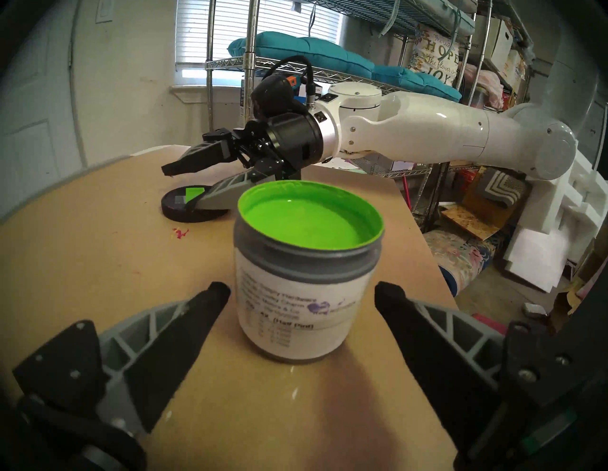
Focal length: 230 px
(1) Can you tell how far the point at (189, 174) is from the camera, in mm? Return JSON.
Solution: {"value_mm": 325}
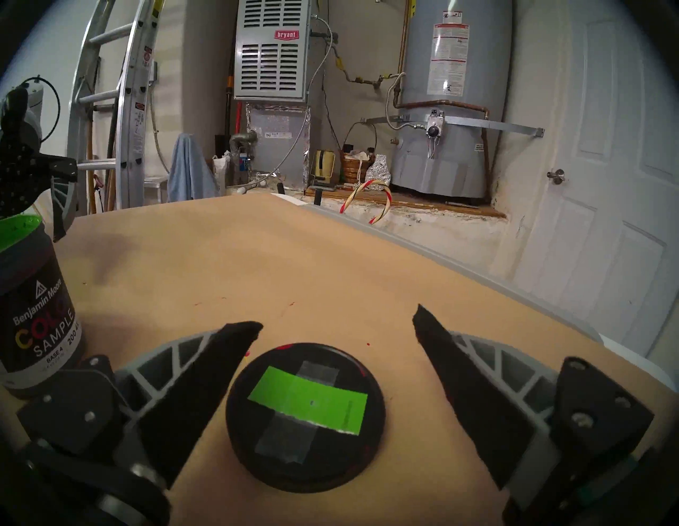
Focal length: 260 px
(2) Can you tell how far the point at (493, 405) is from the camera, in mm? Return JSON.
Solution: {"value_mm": 62}
